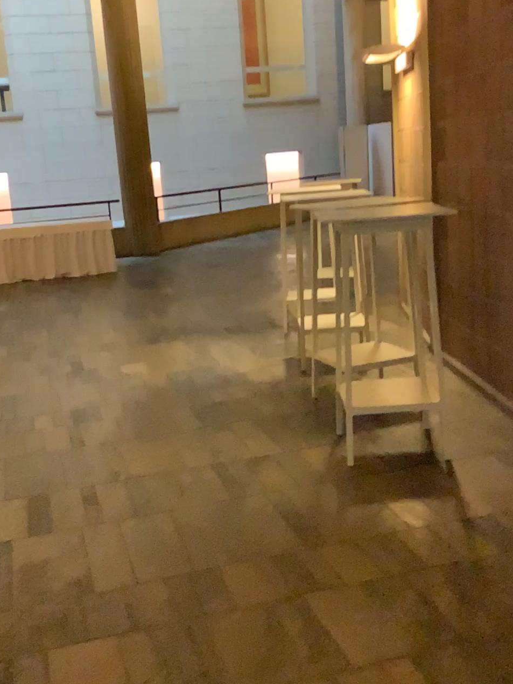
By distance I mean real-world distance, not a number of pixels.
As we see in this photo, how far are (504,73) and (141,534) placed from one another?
2.85m

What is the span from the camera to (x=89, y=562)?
10.7 ft

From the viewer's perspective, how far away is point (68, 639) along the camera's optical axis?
2752 mm

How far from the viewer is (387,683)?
2425 millimetres

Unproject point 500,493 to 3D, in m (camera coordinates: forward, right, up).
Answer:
(3.63, 1.02, -0.64)

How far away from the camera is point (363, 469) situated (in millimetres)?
4003

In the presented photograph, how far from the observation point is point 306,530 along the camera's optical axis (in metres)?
3.42

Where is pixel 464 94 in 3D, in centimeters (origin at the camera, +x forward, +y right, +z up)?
(490, 119, 142)

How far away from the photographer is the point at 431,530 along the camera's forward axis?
333 centimetres

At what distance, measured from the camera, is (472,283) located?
4.99m

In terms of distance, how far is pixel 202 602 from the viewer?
293 cm

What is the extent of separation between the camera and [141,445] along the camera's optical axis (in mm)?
4569

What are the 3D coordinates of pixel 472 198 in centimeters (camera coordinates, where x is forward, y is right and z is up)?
(486, 123, 81)
